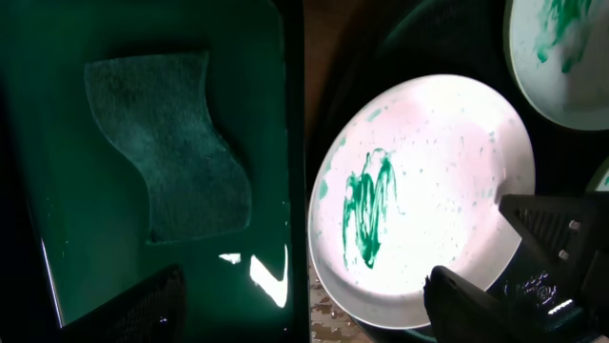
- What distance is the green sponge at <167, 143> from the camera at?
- 0.188 metres.
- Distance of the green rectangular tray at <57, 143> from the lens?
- 0.200 metres.
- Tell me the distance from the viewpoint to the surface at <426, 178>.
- 0.240 metres.
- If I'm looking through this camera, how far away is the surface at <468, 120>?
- 0.234 metres.
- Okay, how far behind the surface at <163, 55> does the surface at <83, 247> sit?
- 0.041 metres.
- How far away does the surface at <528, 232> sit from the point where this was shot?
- 0.222 metres.
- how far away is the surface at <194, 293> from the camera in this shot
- 0.238 metres.
